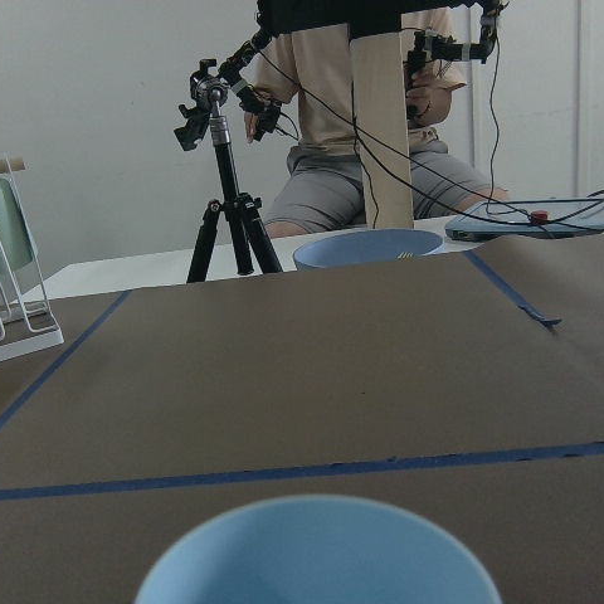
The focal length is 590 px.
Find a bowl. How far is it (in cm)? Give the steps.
Pixel: (374, 244)
Edges: (293, 254), (442, 237)
Size in pixels = √((442 - 293)² + (254 - 237)²) = 150 px
True size ≈ 19.8 cm
Distance = focal length · true size / size in pixels = 590 · 19.8 / 150 = 77.9 cm
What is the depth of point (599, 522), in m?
0.25
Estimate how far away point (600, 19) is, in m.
2.31
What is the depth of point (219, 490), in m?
0.31
